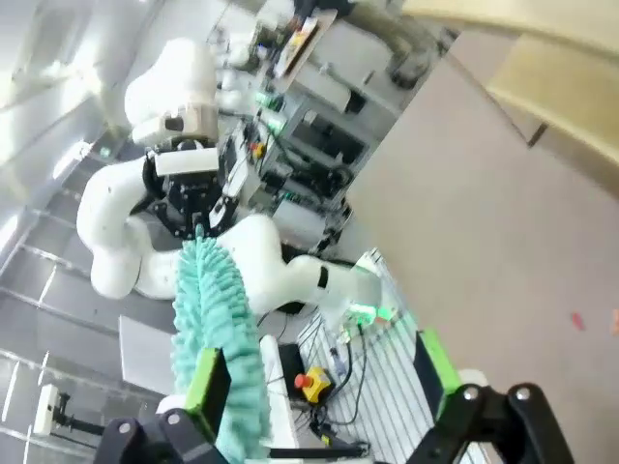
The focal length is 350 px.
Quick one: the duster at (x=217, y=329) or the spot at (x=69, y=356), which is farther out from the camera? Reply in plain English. In this photo, of the spot at (x=69, y=356) and the duster at (x=217, y=329), the more distant one is the spot at (x=69, y=356).
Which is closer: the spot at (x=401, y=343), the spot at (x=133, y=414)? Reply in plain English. Of the spot at (x=401, y=343) and the spot at (x=133, y=414), the one in front from the camera's view is the spot at (x=401, y=343).
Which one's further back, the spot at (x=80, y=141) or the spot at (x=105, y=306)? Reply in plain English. From the camera's viewpoint, the farther of the spot at (x=80, y=141) and the spot at (x=105, y=306) is the spot at (x=80, y=141).
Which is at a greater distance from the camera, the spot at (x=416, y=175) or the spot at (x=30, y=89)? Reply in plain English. When the spot at (x=416, y=175) and the spot at (x=30, y=89) are compared by camera distance, the farther is the spot at (x=30, y=89).
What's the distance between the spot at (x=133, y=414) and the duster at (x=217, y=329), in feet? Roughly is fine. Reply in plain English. The spot at (x=133, y=414) and the duster at (x=217, y=329) are 10 ft apart.
